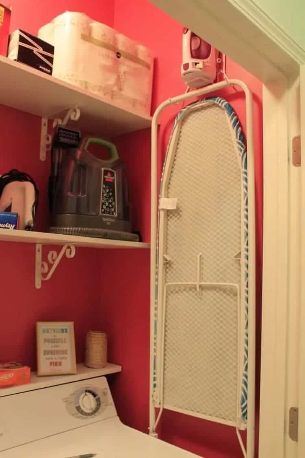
**Which is the closer of the two, the woven jar or the black box with white design seen at (x=31, y=51)?**
The black box with white design is in front.

**Which is the closer of the two, the spot at pixel (x=141, y=193) or the folded ironing board seen at (x=203, y=269)?**
The folded ironing board seen at (x=203, y=269) is in front.

**the camera and the pink and white iron more than 1 meter apart? Return a boolean.**
true

**how far away is the spot at pixel (x=196, y=226) from the camera in this shot
Answer in m. Roughly is fine.**
That's 2.5 meters.

